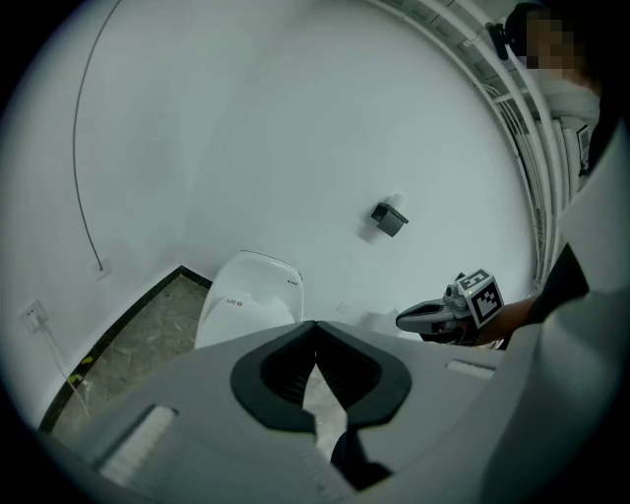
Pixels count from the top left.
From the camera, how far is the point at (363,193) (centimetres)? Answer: 82.9 cm
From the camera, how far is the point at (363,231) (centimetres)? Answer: 91.5 cm
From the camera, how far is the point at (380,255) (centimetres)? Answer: 98.1 cm
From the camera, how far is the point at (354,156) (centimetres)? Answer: 74.8 cm
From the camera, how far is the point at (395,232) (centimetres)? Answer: 83.2 cm
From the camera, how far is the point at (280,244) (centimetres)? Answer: 91.3 cm
